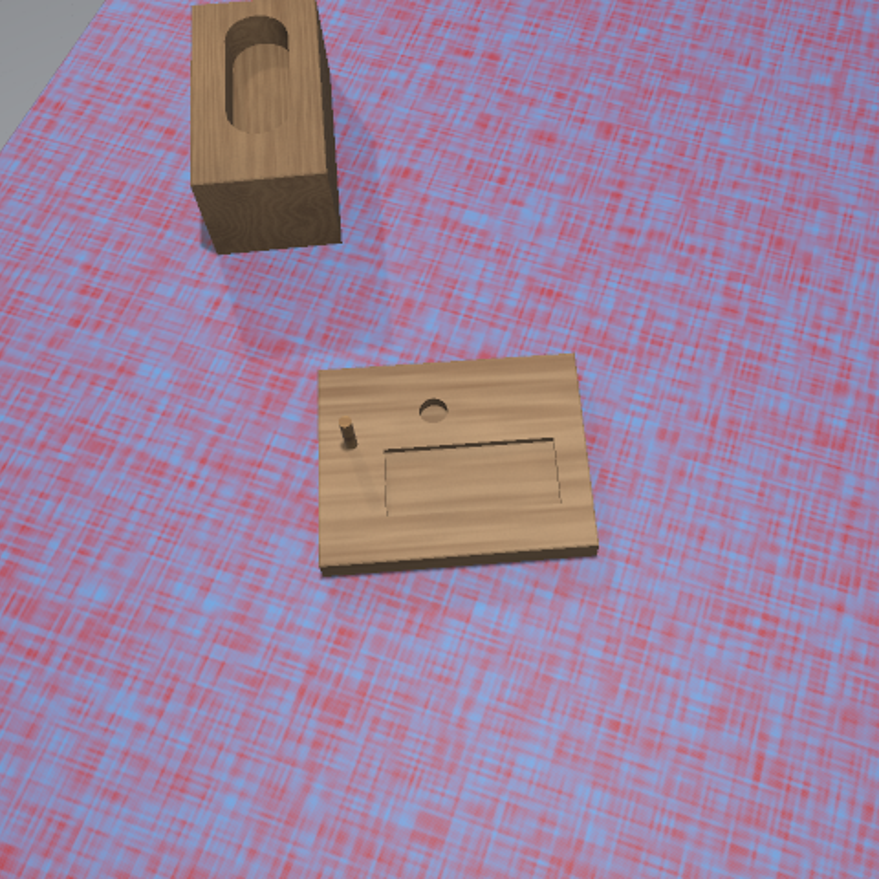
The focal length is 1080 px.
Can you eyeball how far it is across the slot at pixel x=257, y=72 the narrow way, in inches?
0.9
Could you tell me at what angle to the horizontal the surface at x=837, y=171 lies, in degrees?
0
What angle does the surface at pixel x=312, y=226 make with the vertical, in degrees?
0
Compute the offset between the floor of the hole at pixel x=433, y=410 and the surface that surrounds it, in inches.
0.2
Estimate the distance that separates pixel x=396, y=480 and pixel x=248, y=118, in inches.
6.0
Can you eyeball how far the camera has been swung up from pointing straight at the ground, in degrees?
27
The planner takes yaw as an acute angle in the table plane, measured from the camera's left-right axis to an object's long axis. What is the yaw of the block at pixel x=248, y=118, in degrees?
85
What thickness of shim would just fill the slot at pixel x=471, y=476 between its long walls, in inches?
1.0
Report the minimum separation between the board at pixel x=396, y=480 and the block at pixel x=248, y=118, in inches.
2.4
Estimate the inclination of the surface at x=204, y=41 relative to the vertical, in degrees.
90
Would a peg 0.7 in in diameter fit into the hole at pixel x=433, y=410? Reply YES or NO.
NO.
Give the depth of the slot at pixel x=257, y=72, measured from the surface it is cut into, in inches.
0.5
